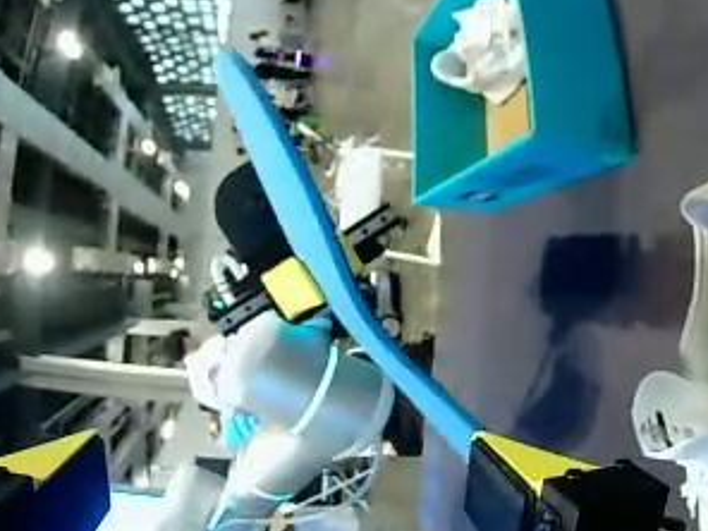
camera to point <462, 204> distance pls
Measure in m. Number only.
0.77

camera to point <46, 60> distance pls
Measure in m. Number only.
5.97

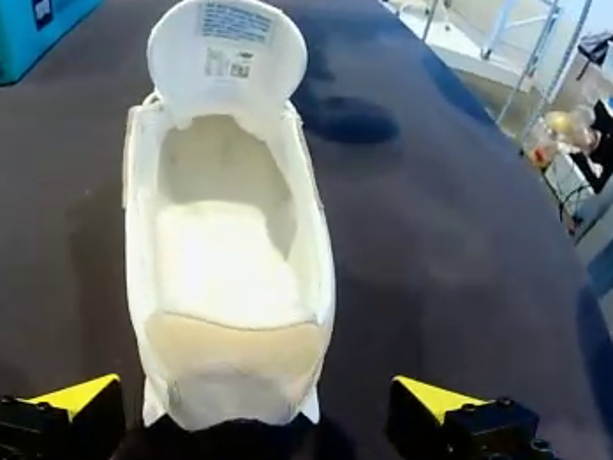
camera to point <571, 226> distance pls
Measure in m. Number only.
1.76

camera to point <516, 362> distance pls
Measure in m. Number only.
0.24

